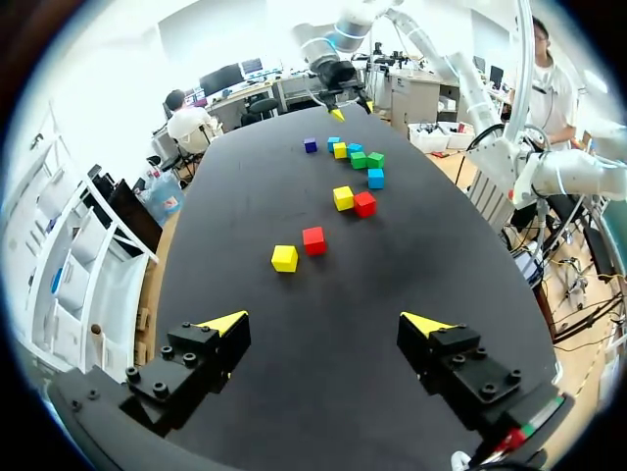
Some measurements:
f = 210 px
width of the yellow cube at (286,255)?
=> 3.8 centimetres
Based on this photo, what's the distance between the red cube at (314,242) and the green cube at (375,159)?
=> 25.3 centimetres
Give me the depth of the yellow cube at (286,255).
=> 30.2 centimetres
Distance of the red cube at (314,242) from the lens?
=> 31.0 centimetres
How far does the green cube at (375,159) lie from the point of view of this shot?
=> 42.6 centimetres
